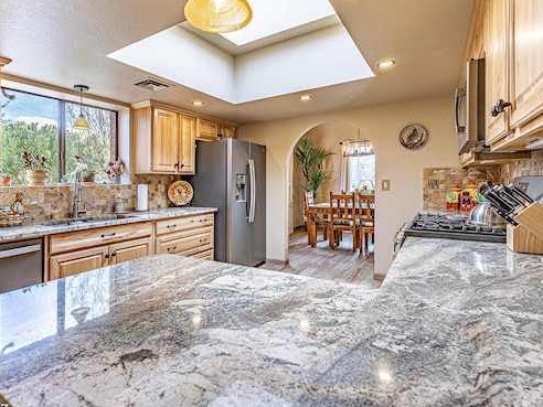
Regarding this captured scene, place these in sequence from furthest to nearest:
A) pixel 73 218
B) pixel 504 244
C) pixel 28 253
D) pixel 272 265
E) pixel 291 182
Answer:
pixel 291 182, pixel 272 265, pixel 73 218, pixel 28 253, pixel 504 244

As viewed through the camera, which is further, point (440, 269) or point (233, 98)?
point (233, 98)

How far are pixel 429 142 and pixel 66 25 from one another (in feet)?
11.0

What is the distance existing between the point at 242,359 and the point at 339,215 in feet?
16.0

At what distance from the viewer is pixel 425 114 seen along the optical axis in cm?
339

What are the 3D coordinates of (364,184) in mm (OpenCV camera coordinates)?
(2102, -431, 7129)

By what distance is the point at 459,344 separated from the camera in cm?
65

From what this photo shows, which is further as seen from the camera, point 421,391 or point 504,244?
point 504,244

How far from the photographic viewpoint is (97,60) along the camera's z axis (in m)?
2.27

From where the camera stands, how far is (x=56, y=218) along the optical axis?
288 cm

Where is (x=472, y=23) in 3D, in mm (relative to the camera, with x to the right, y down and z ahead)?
(1137, -1019, 1776)

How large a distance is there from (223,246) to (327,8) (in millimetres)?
2742

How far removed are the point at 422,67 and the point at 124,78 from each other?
2485mm

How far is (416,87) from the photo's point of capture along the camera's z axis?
3007mm

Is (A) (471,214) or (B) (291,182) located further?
(B) (291,182)

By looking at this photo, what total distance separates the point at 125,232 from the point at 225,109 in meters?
1.88

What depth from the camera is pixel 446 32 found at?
75.9 inches

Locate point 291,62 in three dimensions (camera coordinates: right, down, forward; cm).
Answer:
(20, -142, 312)

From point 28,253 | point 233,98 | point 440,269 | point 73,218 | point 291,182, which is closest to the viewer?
point 440,269

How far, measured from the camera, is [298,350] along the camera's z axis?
2.07 ft

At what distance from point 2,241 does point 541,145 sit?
308 cm

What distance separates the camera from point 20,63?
231 centimetres

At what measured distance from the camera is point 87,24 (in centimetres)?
179
